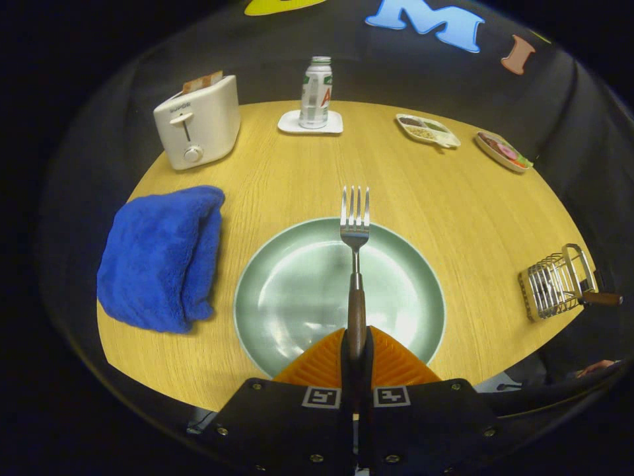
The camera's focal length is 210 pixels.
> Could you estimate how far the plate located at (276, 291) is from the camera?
19.7cm
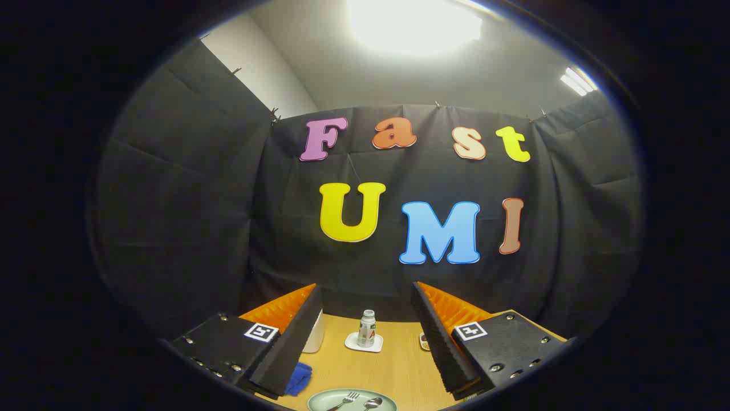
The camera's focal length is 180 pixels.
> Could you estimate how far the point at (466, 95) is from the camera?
169.0cm
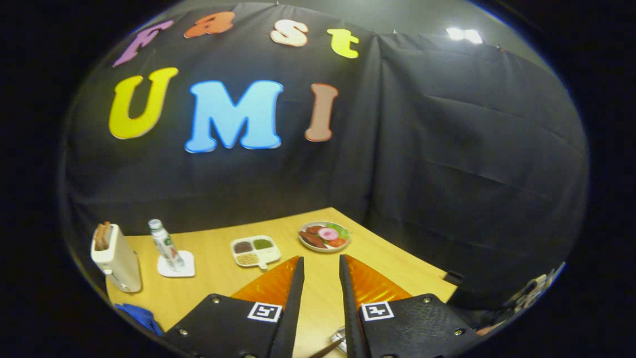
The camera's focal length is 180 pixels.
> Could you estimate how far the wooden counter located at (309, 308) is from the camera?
32.4cm
